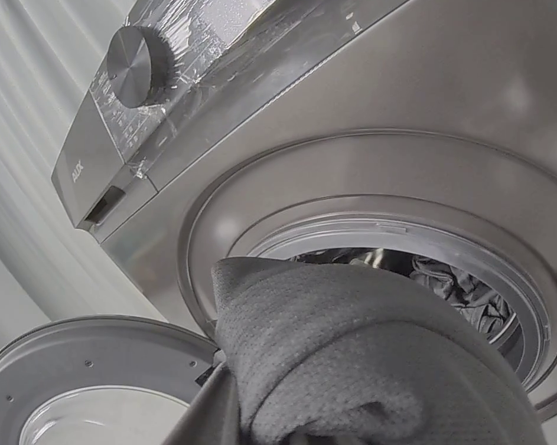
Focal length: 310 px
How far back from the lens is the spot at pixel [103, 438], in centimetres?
31.0 cm.
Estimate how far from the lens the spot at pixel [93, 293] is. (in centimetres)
182.2 cm.
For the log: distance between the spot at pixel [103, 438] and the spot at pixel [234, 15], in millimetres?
470 mm.
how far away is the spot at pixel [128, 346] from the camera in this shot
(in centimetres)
32.8 cm.
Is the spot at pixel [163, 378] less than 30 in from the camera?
Yes.
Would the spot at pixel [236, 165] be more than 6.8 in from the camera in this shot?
Yes.
